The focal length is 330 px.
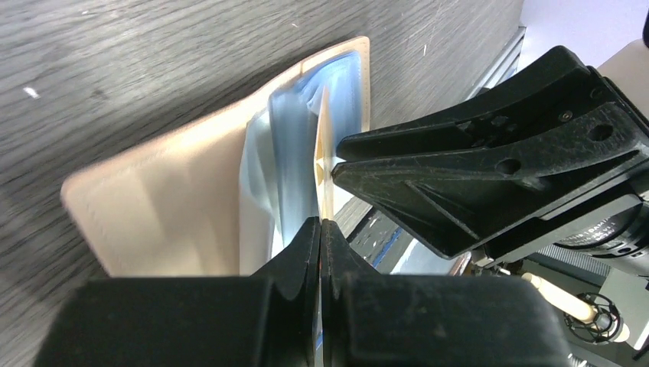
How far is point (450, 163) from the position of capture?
0.15m

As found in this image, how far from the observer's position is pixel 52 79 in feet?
0.28

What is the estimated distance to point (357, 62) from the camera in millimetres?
183

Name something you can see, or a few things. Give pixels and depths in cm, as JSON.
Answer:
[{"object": "holder", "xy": [169, 207], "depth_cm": 12.2}]

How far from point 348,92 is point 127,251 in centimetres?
13.1

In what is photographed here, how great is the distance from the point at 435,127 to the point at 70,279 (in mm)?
164

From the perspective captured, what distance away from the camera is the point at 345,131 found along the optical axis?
0.19 metres

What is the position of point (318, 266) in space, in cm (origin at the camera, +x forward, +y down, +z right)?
(9.1, 2.3, -0.2)

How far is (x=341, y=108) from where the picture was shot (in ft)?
0.60

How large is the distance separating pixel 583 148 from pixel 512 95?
0.156ft

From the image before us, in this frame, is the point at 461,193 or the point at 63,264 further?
the point at 461,193

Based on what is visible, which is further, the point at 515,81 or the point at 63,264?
the point at 515,81

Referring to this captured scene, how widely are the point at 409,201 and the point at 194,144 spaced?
0.11 metres

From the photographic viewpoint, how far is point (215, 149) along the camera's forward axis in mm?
130

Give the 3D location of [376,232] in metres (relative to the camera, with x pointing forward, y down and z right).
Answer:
(0.297, 0.044, 0.047)

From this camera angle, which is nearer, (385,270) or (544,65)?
(544,65)

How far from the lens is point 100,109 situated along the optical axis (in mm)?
96

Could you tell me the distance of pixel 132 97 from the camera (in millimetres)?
102
